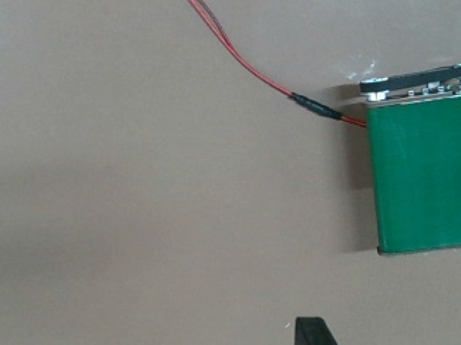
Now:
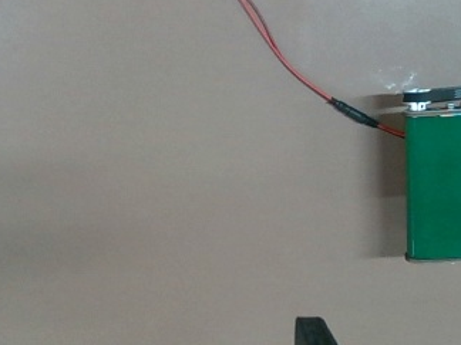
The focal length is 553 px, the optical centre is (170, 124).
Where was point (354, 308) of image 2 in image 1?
[334, 305]
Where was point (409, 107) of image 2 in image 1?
[367, 97]
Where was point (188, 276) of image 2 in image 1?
[161, 284]
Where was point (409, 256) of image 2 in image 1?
[381, 249]
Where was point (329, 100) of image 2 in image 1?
[289, 95]
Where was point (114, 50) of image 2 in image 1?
[66, 61]
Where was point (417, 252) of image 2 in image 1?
[389, 244]
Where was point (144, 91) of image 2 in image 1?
[100, 100]
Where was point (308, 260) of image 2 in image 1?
[282, 260]
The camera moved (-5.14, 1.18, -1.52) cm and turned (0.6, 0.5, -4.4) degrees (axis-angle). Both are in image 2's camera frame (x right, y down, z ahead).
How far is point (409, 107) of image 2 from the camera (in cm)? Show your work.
Match in image 1: (367, 97)
Lens distortion: small
With the camera's turn undone = (367, 97) rotated by (-0.6, -0.5, 4.4) degrees = (363, 118)
Shift in x = 363 - 409 = -46 px
Pixels from centre = 363 - 170 = 193 px
Depth = (focal length * move right - pixels from centre * move ahead) / shift = (553 * (-5.14) - 193 * (-1.52)) / (-46) = (-2842.42 - (-293.36)) / (-46) = -2549.06 / (-46) = 55.4 cm
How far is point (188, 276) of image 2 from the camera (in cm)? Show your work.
Match in image 1: (161, 284)
Lens distortion: small
With the camera's turn undone = (161, 284) rotated by (-0.6, -0.5, 4.4) degrees = (144, 289)
Shift in x = 144 - 188 = -44 px
Pixels from centre = 144 - 170 = -26 px
Depth = (focal length * move right - pixels from centre * move ahead) / shift = (553 * (-5.14) - (-26) * (-1.52)) / (-44) = (-2842.42 - 39.52) / (-44) = -2881.94 / (-44) = 65.5 cm
